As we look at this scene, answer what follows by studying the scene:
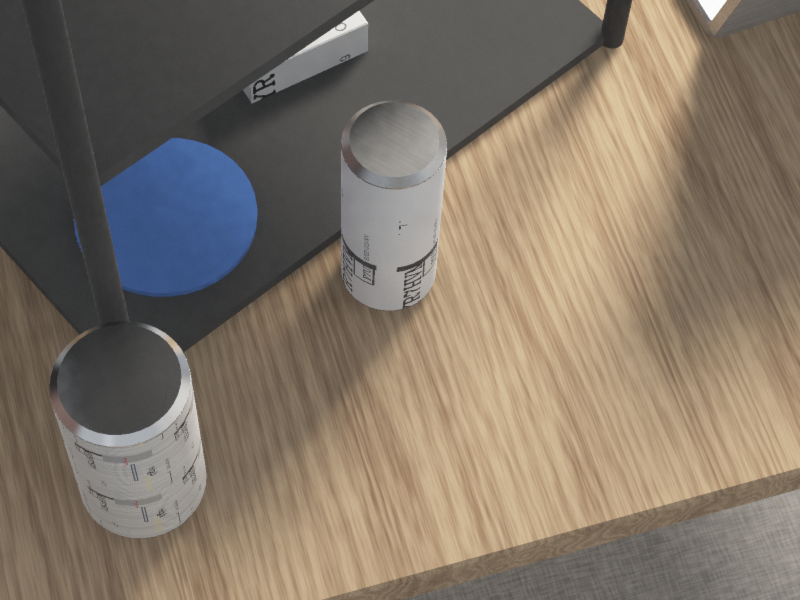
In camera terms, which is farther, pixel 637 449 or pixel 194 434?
pixel 637 449

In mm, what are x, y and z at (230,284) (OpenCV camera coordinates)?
(-94, -9, 1014)

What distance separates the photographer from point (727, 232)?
105.0 cm

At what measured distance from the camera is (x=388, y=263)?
968mm

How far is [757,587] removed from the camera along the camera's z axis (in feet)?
6.141

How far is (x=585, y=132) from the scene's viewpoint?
1.081m

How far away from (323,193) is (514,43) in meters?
0.156

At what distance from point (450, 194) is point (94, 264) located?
26.8cm

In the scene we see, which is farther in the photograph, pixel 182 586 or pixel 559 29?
pixel 559 29

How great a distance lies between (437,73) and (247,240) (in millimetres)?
161

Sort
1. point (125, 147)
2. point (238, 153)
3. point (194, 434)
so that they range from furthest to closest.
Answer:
point (238, 153)
point (194, 434)
point (125, 147)

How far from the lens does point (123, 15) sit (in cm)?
85.7

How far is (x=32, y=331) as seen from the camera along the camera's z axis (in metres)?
1.006

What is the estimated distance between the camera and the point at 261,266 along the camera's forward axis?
1020mm

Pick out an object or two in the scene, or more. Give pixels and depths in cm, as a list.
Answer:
- can [391, 203]: 91.6 cm

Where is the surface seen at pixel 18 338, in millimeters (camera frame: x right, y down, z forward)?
(-209, 21, 1004)

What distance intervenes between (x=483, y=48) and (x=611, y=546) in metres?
0.905

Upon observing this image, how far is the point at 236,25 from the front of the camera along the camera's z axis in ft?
2.808
